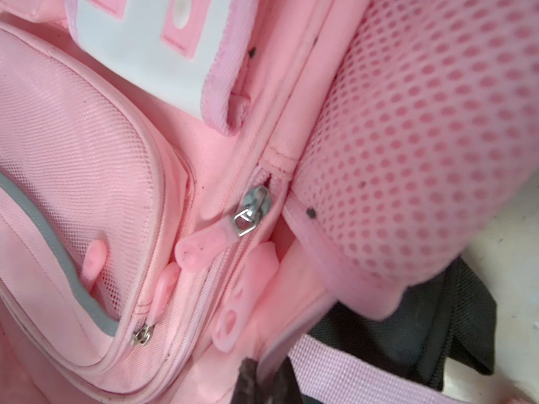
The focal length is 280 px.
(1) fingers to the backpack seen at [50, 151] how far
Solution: 0.162 metres
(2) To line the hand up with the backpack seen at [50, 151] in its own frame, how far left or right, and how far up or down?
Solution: left 0.122 metres, up 0.045 metres
